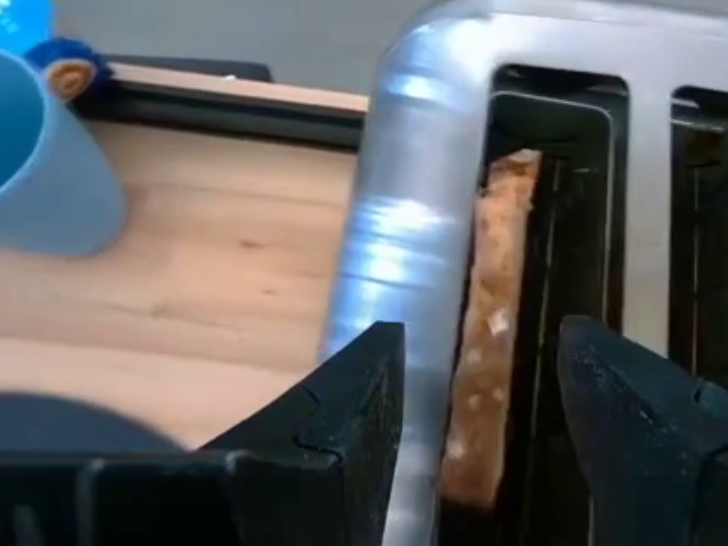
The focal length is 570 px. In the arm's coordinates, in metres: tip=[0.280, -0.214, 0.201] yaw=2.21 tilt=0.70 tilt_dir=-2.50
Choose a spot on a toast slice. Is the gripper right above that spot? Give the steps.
Toast slice: pixel (494, 336)
Going straight down, the gripper lands at: (481, 347)
Gap right in the image ≈ 0.003 m
Gap up in the image ≈ 0.002 m
Image right, in the arm's axes = (cos(yaw), sin(yaw)) = (cos(2.21), sin(2.21)) = (-0.597, 0.803)
Image up, in the arm's axes = (-sin(yaw), cos(yaw)) = (-0.803, -0.597)
Move = gap right × image right + gap up × image up = 0.003 × (-0.597, 0.803) + 0.002 × (-0.803, -0.597) = (-0.003, 0.001) m
Target = tip + move = (0.280, -0.214) + (-0.003, 0.001) = (0.277, -0.213) m
Length of the move = √((-0.003)² + 0.001²) = 0.003 m
Lined up (within 0.02 m)? 0.003 < 0.02, so yes
